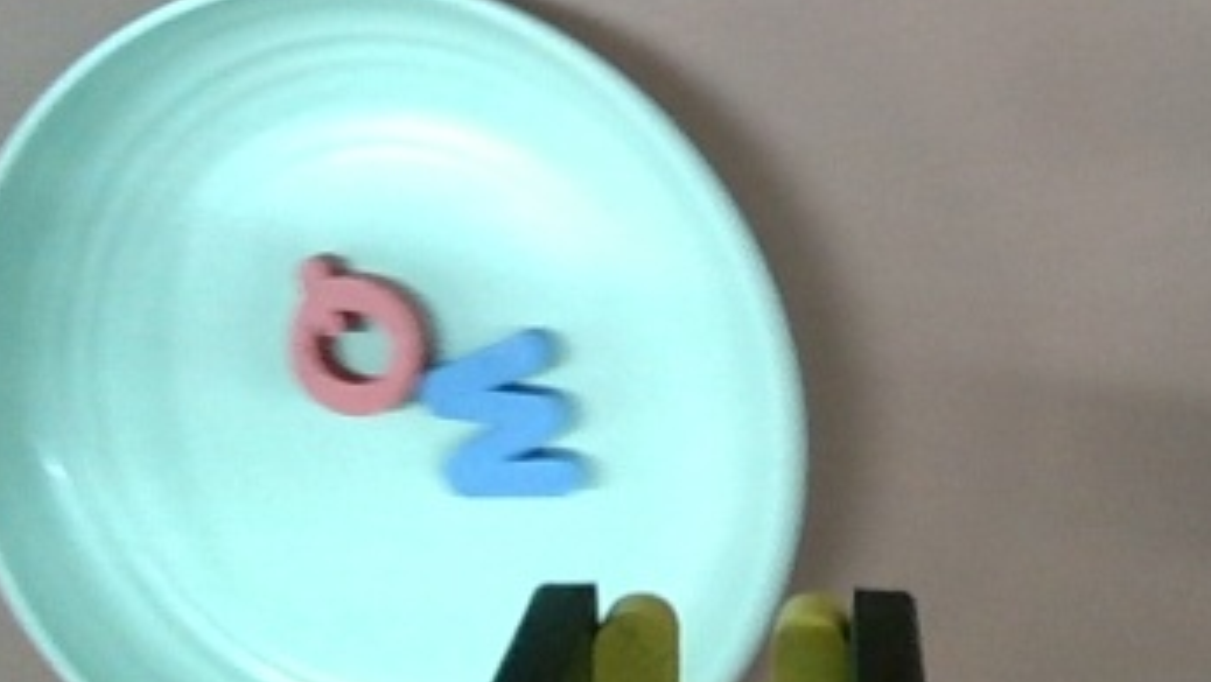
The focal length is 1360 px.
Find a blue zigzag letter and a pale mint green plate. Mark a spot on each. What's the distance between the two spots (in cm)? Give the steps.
Blue zigzag letter: pixel (502, 459), depth: about 31.1 cm
Pale mint green plate: pixel (253, 571), depth: about 32.9 cm
Offset in the image plane: about 7.2 cm
Depth offset = 32.9 - 31.1 = 1.8 cm
Straight-line distance = sqrt(offset in the image plane^2 + depth offset^2) = sqrt(7.2^2 + 1.8^2) = 7.4 cm
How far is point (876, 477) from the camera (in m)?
0.310
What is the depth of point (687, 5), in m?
0.301
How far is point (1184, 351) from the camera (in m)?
0.296
